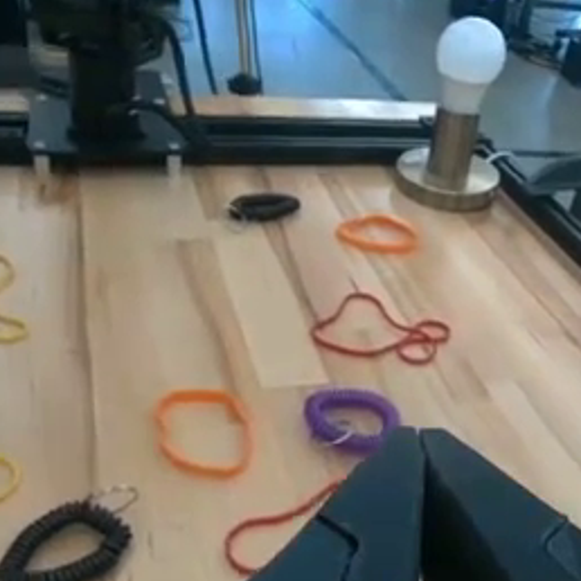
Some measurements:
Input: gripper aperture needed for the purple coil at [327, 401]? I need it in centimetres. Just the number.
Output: 5.2
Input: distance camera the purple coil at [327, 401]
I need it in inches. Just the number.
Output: 16.4
